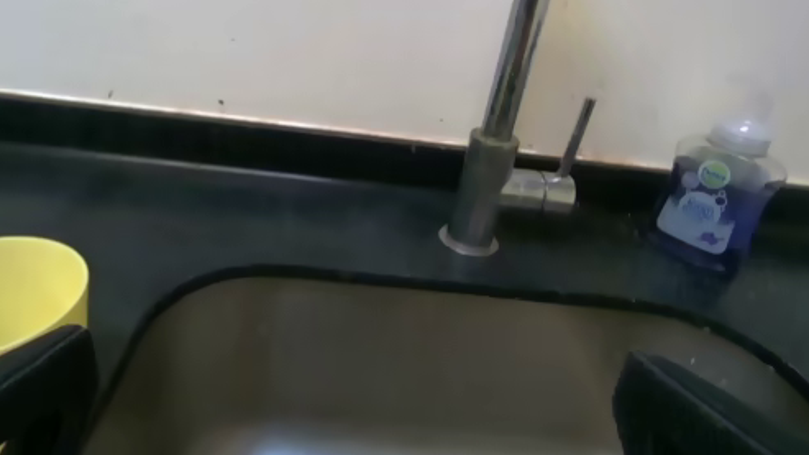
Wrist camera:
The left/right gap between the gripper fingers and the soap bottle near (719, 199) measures 24.6 cm to the right.
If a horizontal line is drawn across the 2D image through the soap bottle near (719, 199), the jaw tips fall below it.
